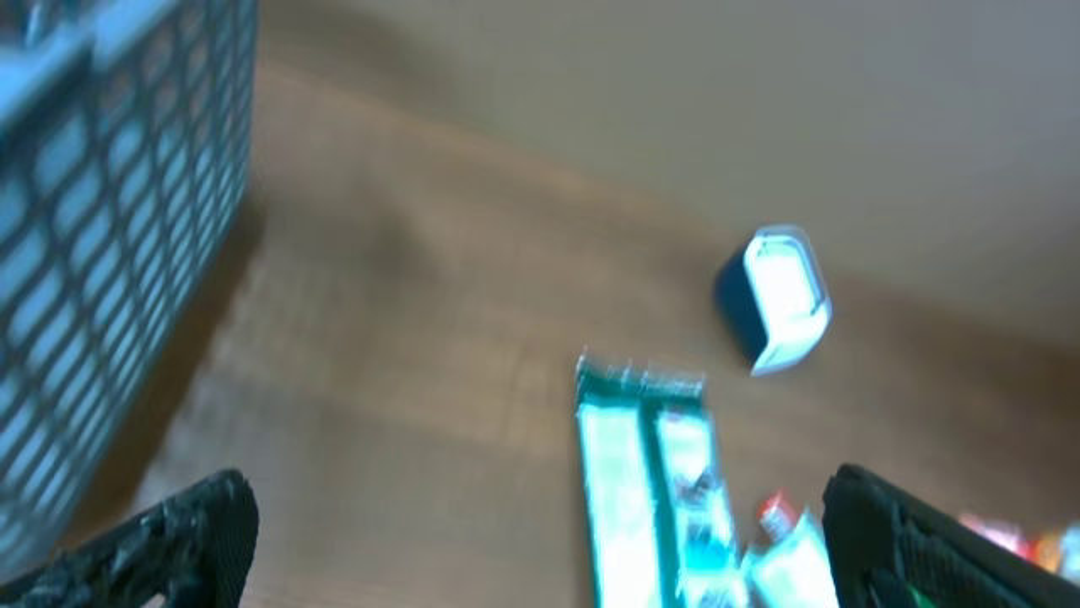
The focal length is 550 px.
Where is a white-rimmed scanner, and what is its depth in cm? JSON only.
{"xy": [773, 303], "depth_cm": 55.3}
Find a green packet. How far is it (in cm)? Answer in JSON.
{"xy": [658, 505], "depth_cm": 43.2}
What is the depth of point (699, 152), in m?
0.65
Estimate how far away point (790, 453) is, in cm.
53.4
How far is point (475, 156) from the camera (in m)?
0.64
